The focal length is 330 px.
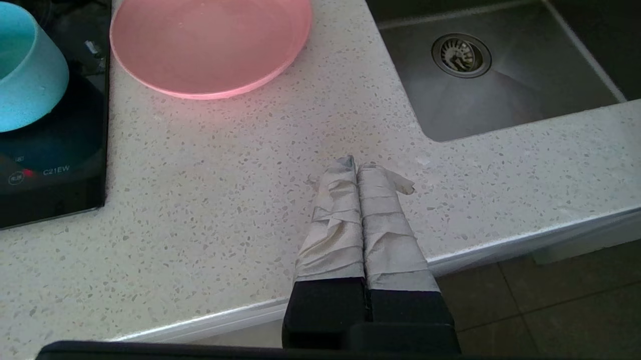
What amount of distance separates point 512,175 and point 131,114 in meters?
0.360

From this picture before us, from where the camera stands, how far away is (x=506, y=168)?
298mm

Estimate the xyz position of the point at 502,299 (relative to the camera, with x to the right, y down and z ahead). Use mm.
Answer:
(582, 367, 1037)

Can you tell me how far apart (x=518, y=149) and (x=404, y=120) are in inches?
4.34

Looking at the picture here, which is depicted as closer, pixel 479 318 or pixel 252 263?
pixel 252 263

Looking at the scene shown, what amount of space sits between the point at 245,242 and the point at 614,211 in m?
0.320

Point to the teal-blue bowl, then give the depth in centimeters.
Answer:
[25,65], 26.7 centimeters

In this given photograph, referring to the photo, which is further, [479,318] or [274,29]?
[479,318]

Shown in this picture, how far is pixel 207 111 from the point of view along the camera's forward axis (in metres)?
0.314

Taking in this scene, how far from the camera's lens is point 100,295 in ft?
0.795

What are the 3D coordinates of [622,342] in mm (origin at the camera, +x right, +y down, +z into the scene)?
(926, 480, 993)

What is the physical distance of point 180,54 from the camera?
0.334 m

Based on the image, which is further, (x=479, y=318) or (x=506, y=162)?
(x=479, y=318)

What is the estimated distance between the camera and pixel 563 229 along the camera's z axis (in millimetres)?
280

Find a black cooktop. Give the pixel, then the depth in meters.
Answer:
[55, 165], 0.283 meters

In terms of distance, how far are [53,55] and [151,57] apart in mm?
81

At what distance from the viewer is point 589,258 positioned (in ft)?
3.591

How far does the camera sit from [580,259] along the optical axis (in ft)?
3.583

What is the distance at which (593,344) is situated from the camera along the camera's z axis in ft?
3.243
